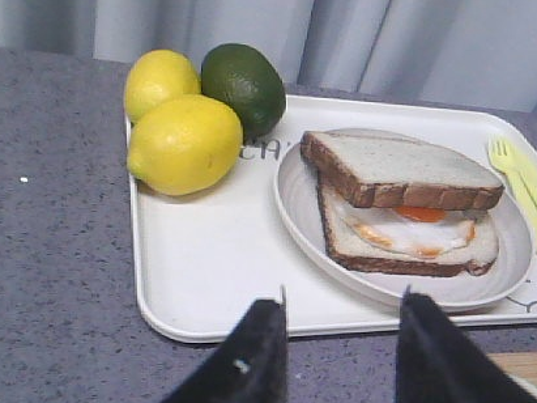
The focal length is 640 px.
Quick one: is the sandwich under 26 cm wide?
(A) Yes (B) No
(A) Yes
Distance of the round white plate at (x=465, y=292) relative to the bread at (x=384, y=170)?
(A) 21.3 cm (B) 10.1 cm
(B) 10.1 cm
